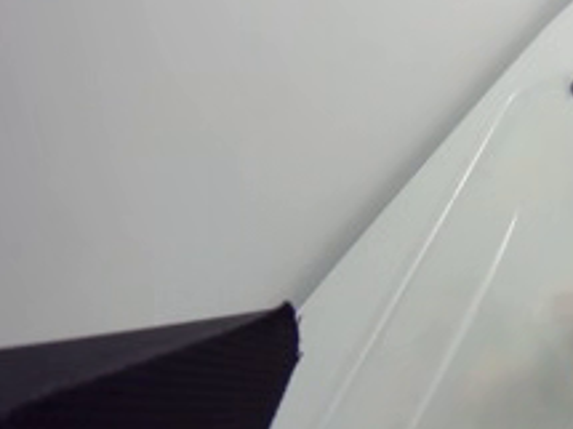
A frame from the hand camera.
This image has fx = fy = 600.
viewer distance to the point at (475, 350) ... 27.0 centimeters.
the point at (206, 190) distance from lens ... 51.0 centimeters.
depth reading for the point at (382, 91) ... 57.8 centimeters.
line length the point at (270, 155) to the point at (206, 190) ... 6.7 centimeters.
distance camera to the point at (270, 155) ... 53.4 centimeters.
